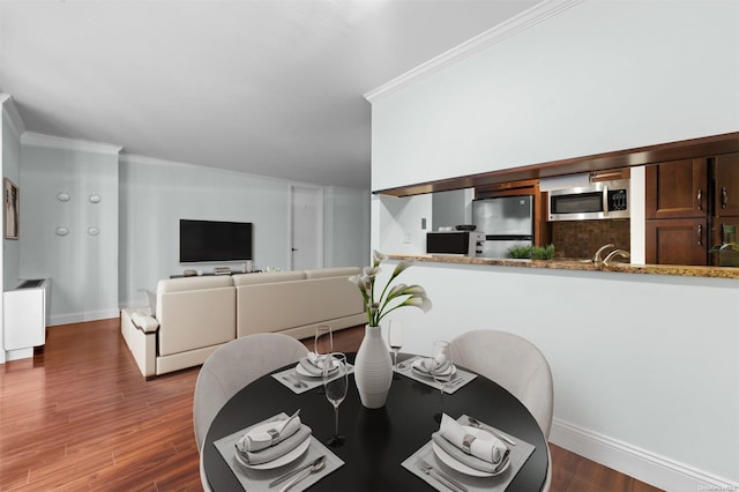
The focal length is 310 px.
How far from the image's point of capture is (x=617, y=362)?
1.66 meters

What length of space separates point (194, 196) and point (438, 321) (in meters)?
5.37

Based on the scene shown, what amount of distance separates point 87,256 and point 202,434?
16.3ft

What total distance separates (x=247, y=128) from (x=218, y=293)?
6.92ft

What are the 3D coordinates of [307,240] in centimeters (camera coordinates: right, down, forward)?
(-153, -13, 776)

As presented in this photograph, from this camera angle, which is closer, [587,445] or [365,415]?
[365,415]

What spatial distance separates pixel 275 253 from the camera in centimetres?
707

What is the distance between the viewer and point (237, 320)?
128 inches

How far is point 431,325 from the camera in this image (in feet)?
8.25

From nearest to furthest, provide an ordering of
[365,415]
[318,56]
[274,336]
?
[365,415] → [274,336] → [318,56]

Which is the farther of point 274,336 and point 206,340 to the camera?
point 206,340

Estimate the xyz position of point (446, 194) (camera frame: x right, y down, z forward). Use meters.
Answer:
(0.99, -0.66, 4.04)

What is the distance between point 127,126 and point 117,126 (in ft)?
0.44

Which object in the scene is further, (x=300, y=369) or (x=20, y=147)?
(x=20, y=147)

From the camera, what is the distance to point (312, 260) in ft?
25.9

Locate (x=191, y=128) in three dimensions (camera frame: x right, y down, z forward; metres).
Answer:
(-2.24, -1.47, 3.92)

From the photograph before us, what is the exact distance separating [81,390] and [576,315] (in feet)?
12.2

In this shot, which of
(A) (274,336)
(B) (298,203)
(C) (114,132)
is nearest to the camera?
(A) (274,336)

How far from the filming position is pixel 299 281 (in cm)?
372

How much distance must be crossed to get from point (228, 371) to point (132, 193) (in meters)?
5.35

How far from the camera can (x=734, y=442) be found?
1.37 m

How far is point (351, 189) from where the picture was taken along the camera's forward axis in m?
8.62

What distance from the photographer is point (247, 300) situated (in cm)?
329
